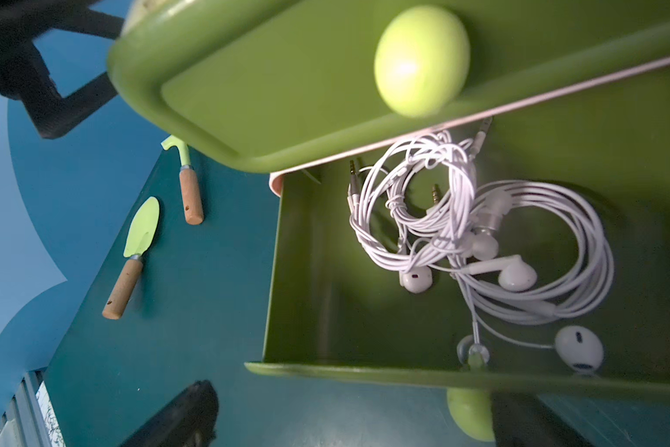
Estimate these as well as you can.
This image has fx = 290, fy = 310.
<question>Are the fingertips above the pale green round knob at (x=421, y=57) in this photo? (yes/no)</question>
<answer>No.</answer>
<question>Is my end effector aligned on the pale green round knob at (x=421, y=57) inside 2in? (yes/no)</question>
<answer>No.</answer>
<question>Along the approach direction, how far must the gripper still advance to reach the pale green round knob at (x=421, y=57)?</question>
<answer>1.7cm.</answer>
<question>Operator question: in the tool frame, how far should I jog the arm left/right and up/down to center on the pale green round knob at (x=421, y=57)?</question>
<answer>1.8cm right, 9.2cm up.</answer>
